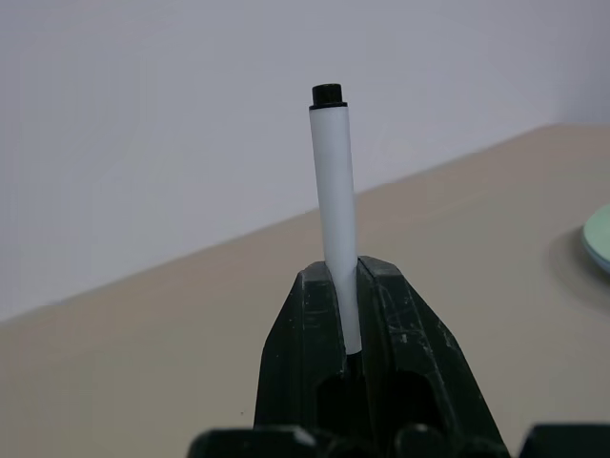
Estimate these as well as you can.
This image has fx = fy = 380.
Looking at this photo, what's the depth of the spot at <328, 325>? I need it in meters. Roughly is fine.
Around 0.07 meters.

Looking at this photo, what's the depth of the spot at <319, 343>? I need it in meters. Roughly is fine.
Around 0.06 meters.

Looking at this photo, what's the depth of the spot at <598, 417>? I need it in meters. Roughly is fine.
Around 0.23 meters.

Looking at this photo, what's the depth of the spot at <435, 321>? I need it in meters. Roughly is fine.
Around 0.07 meters.

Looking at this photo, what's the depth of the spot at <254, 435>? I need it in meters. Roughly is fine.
Around 0.05 meters.

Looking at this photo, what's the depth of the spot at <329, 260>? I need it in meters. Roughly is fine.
Around 0.09 meters.

